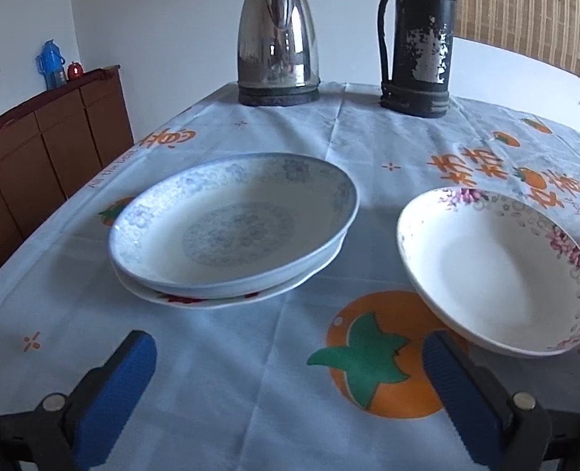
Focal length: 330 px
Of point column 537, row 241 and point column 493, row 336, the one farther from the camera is point column 537, row 241.
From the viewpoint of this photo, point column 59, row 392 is 5.8 inches away.
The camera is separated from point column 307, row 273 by 7.2 inches.
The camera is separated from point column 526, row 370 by 6.0 inches.
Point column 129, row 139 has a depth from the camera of 89.1 inches.
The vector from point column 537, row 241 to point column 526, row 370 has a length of 5.2 inches.
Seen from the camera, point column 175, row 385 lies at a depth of 6.3 inches.
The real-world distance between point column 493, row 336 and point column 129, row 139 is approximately 104.2 inches.
